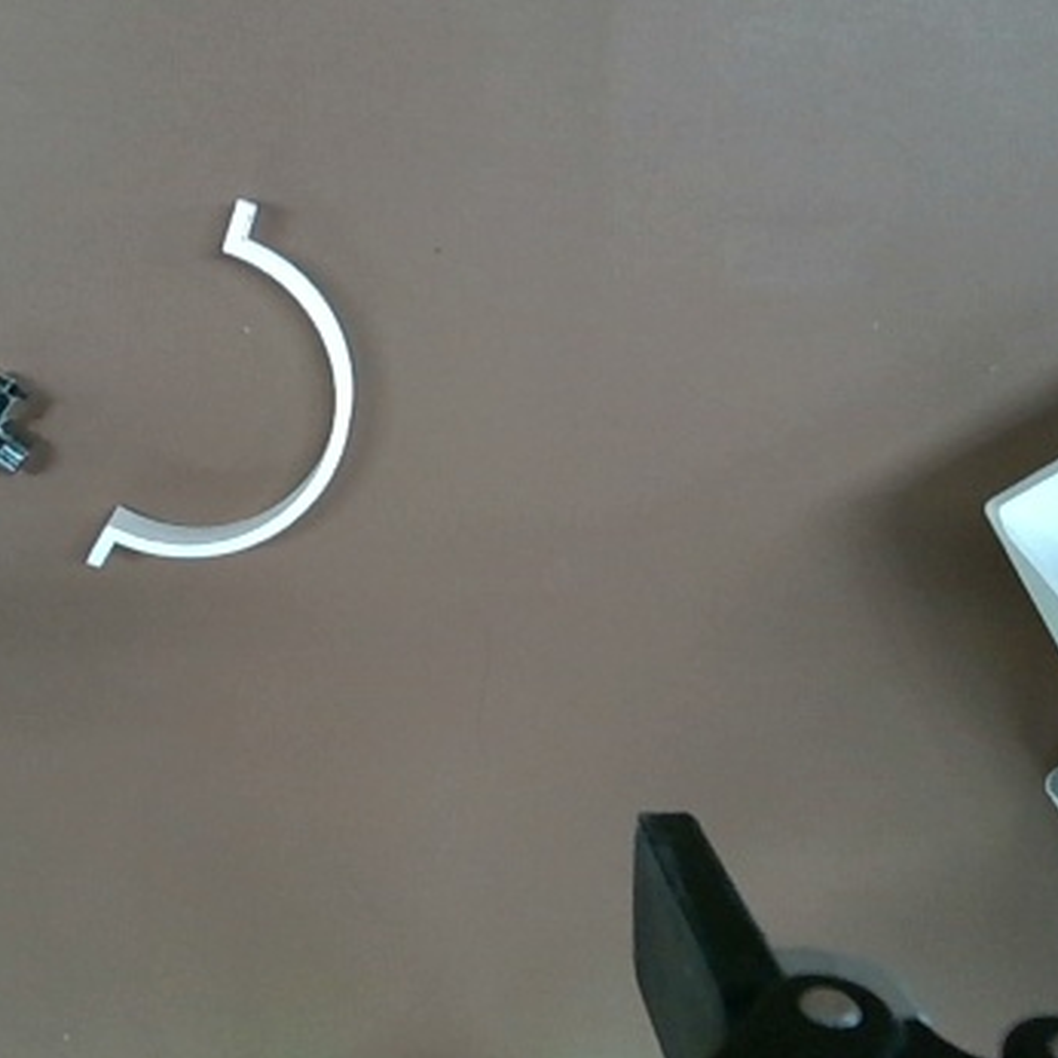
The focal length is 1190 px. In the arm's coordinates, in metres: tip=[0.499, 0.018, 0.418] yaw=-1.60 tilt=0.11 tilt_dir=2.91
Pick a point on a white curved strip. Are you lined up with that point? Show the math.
White curved strip: at (344, 392)
Going straight down, the gripper lands at: (365, 351)
Gap right in the picture ≈ -0.011 m
Gap up in the picture ≈ -0.018 m
Picture right, in the arm's axes = (cos(yaw), sin(yaw)) = (cos(-1.60), sin(-1.60)) = (-0.029, -1.000)
Picture up, in the arm's axes = (-sin(yaw), cos(yaw)) = (1.000, -0.029)
Move = gap right × picture right + gap up × picture up = -0.011 × (-0.029, -1.000) + (-0.018) × (1.000, -0.029) = (-0.018, 0.012) m
New position = tip + move = (0.499, 0.018) + (-0.018, 0.012) = (0.481, 0.030) m
Length of the move = √((-0.018)² + 0.012²) = 0.022 m
Lined up (within 0.02 m)? 0.022 ≥ 0.02, so no
